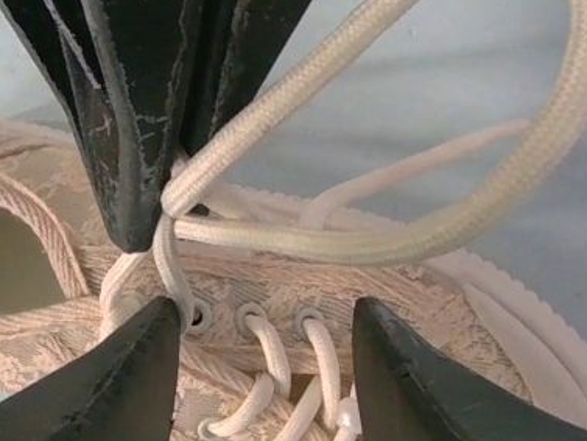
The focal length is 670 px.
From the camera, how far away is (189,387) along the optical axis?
0.527ft

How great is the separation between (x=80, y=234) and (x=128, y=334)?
0.053 m

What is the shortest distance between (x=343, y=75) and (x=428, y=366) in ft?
0.506

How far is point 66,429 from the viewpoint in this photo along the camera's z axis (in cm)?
7.8

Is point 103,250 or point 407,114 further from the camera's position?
point 407,114

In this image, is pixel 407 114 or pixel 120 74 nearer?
pixel 120 74

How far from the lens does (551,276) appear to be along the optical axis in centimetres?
22.6

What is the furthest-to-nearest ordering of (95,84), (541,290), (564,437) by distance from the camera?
(541,290) → (95,84) → (564,437)

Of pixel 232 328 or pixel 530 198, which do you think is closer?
pixel 232 328

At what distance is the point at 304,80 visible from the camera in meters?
0.097

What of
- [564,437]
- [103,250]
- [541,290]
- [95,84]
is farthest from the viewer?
[541,290]

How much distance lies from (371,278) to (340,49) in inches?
3.67

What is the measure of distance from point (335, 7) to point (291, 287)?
0.379ft

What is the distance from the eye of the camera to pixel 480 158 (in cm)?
23.1

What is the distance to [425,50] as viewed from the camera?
0.235 m

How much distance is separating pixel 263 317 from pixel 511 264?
101 millimetres

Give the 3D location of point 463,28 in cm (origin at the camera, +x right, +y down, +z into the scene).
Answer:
(5.8, -6.6, 23.5)

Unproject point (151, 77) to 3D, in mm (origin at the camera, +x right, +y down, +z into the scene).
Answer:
(-19, -20, 91)

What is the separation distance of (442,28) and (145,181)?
15.9 cm

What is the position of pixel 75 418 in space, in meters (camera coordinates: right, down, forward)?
(-0.027, 0.025, 0.082)

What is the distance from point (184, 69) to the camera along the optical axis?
0.094m

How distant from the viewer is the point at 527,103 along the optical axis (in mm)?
231

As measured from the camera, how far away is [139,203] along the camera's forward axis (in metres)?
0.115
